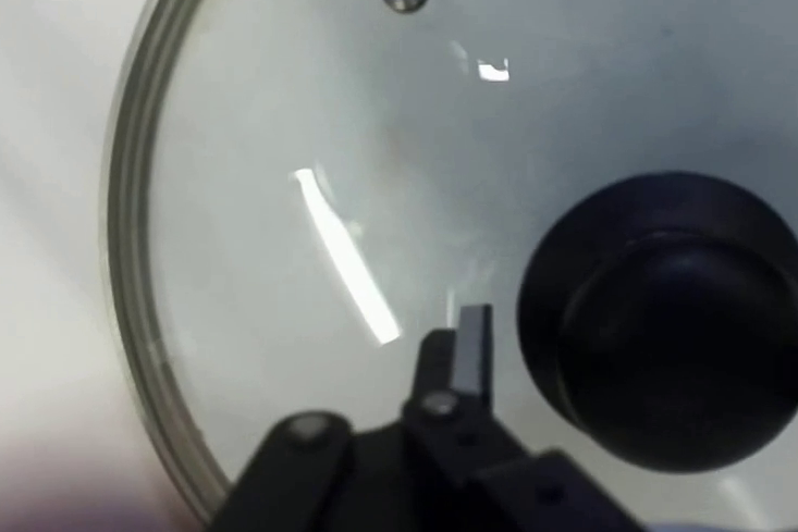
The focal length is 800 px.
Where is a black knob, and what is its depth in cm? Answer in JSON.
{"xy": [665, 297], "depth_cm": 15.7}
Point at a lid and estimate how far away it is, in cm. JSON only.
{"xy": [447, 44], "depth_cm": 18.1}
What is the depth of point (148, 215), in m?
0.190
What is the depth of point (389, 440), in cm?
12.3
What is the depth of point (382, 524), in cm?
11.7
